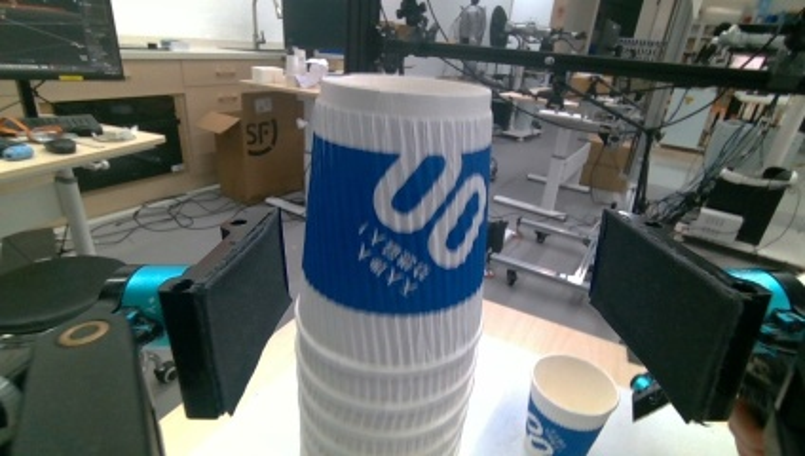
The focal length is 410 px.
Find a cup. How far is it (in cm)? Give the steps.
Location: (568, 430)
Edges: (528, 403), (609, 412)
Apparent span = √((609 − 528)² + (412 − 403)²) = 81 px
Actual span ≈ 6.9 cm
Depth = focal length × actual span ÷ apparent span = 410 × 6.9 ÷ 81 = 34.9 cm
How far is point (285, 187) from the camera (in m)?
2.60
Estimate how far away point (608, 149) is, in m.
3.07
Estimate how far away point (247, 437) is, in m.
0.41
